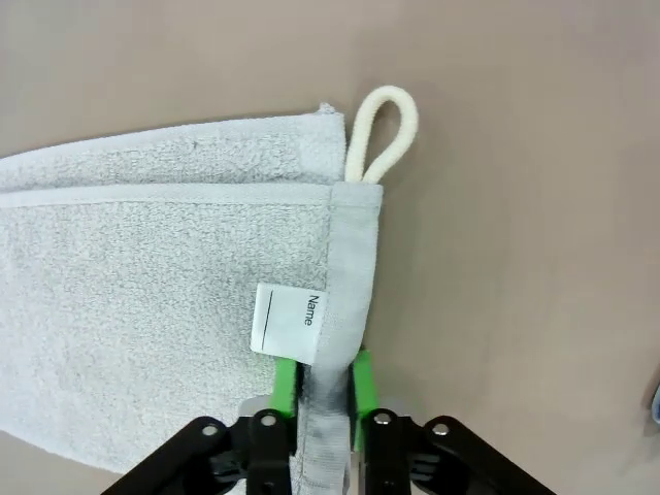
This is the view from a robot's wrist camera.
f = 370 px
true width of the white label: 1.0 inches.
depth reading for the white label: 5.5 inches.
